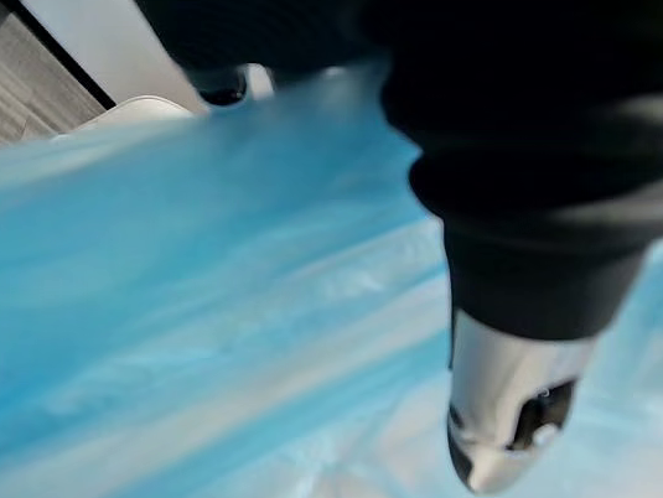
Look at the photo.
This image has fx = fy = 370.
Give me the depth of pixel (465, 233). It's 6.0 centimetres away.
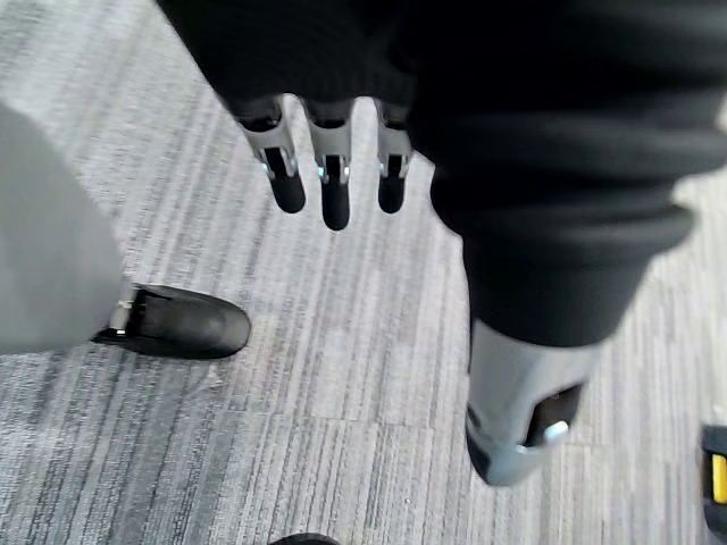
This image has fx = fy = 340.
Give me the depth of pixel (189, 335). It's 33.7 centimetres away.
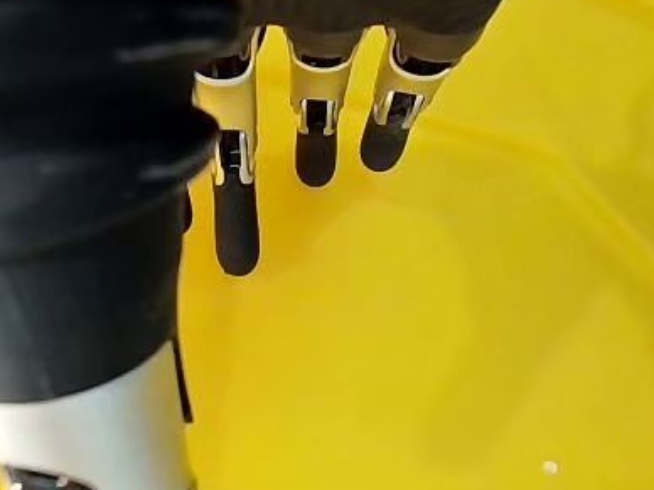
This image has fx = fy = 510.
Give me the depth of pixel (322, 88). It's 13.7 centimetres away.
